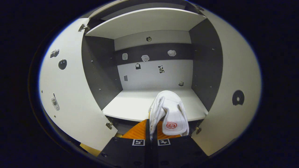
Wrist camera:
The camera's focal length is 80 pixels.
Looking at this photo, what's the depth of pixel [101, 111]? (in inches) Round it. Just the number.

11

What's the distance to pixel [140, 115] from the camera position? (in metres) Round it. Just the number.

0.28

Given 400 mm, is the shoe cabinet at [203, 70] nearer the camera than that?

Yes.

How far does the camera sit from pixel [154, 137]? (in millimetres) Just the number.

77

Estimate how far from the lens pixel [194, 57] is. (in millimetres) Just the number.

356

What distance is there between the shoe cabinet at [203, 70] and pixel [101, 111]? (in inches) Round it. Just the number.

21

